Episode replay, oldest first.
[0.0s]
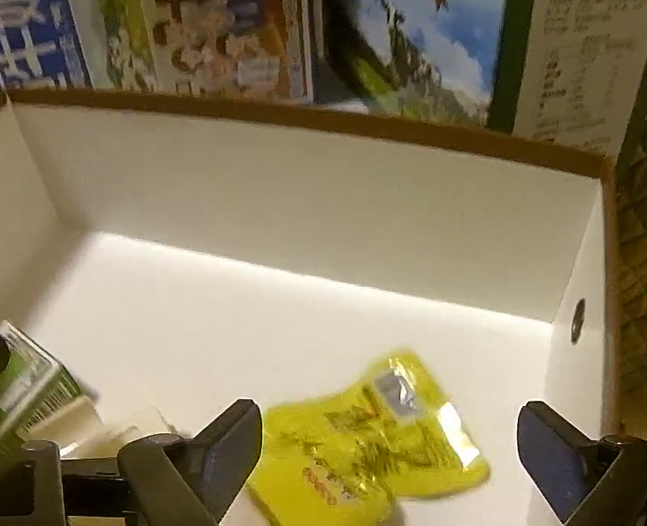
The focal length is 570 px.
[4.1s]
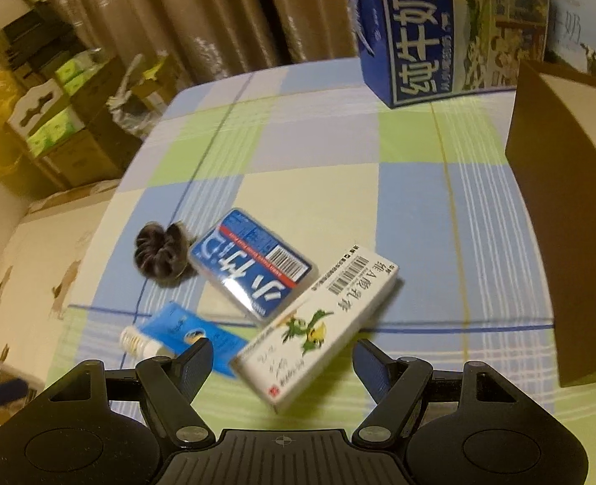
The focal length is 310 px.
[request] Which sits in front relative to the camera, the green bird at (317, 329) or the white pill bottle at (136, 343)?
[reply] The green bird
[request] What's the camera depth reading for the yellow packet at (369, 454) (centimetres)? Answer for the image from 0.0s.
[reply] 24 cm
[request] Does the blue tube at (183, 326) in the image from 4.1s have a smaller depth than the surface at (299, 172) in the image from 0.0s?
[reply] Yep
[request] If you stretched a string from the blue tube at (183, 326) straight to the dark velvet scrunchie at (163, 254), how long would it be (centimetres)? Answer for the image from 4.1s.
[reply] 7 cm
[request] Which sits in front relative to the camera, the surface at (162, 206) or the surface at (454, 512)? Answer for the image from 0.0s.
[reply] The surface at (454, 512)
